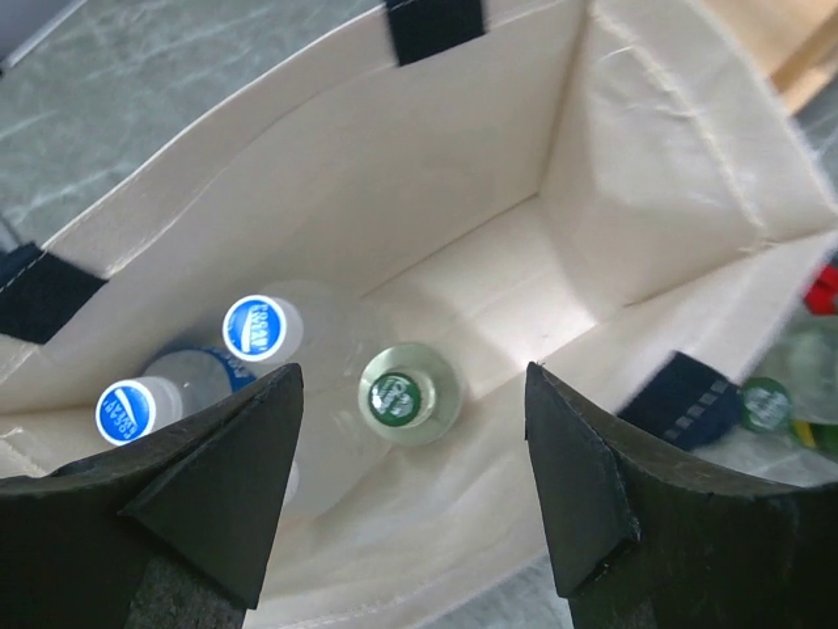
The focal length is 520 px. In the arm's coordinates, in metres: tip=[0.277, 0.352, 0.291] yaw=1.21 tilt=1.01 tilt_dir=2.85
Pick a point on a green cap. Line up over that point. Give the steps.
Green cap: pixel (394, 393)
Going straight down, the gripper lands at: (450, 378)
Error right in the picture ~ -0.024 m
Error up in the picture ~ -0.008 m
Picture right, in the arm's axes = (cos(yaw), sin(yaw)) = (cos(1.21), sin(1.21)) = (0.353, 0.936)
Picture up, in the arm's axes = (-sin(yaw), cos(yaw)) = (-0.936, 0.353)
Move = error right * picture right + error up * picture up = -0.024 * (0.353, 0.936) + (-0.008) * (-0.936, 0.353) = (-0.001, -0.025) m
Goal = tip + move = (0.277, 0.352) + (-0.001, -0.025) = (0.276, 0.327) m
Length of the move = sqrt((-0.001)**2 + (-0.025)**2) = 0.025 m
Already lined up (within 0.02 m)? 0.025 >= 0.02, so no
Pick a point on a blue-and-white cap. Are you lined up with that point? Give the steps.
Blue-and-white cap: pixel (263, 326)
Going straight down, the gripper lands at: (450, 378)
Error right in the picture ~ -0.075 m
Error up in the picture ~ 0.021 m
Picture right, in the arm's axes = (cos(yaw), sin(yaw)) = (cos(1.21), sin(1.21)) = (0.353, 0.936)
Picture up, in the arm's axes = (-sin(yaw), cos(yaw)) = (-0.936, 0.353)
Move = error right * picture right + error up * picture up = -0.075 * (0.353, 0.936) + 0.021 * (-0.936, 0.353) = (-0.046, -0.063) m
Goal = tip + move = (0.277, 0.352) + (-0.046, -0.063) = (0.231, 0.289) m
Length of the move = sqrt((-0.046)**2 + (-0.063)**2) = 0.078 m
Lined up (within 0.02 m)? 0.078 >= 0.02, so no
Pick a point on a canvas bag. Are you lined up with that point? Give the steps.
Canvas bag: pixel (580, 190)
Going straight down, the gripper lands at: (450, 378)
Error right in the picture ~ 0.077 m
Error up in the picture ~ 0.109 m
Picture right, in the arm's axes = (cos(yaw), sin(yaw)) = (cos(1.21), sin(1.21)) = (0.353, 0.936)
Picture up, in the arm's axes = (-sin(yaw), cos(yaw)) = (-0.936, 0.353)
Move = error right * picture right + error up * picture up = 0.077 * (0.353, 0.936) + 0.109 * (-0.936, 0.353) = (-0.075, 0.111) m
Goal = tip + move = (0.277, 0.352) + (-0.075, 0.111) = (0.202, 0.463) m
Length of the move = sqrt((-0.075)**2 + 0.111**2) = 0.134 m
Lined up (within 0.02 m)? 0.134 >= 0.02, so no
